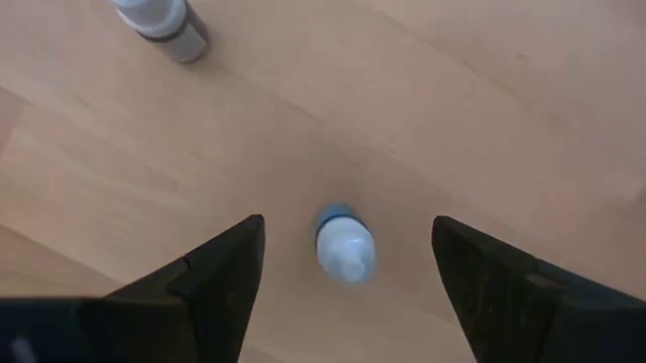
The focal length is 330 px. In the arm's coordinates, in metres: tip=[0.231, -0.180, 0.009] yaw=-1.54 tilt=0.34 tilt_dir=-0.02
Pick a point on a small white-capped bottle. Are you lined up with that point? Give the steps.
Small white-capped bottle: at (344, 243)
Where the gripper would land: (353, 237)
Offset right in the image ≈ -0.004 m
Offset up in the image ≈ 0.001 m
Image right, in the arm's axes = (cos(yaw), sin(yaw)) = (cos(-1.54), sin(-1.54)) = (0.031, -1.000)
Image up, in the arm's axes = (-sin(yaw), cos(yaw)) = (1.000, 0.031)
Move = offset right × image right + offset up × image up = -0.004 × (0.031, -1.000) + 0.001 × (1.000, 0.031) = (0.001, 0.004) m
Target = tip + move = (0.231, -0.180) + (0.001, 0.004) = (0.232, -0.176) m
Distance to move = √(0.001² + 0.004²) = 0.004 m
Lined up (within 0.02 m)? 0.004 < 0.02, so yes
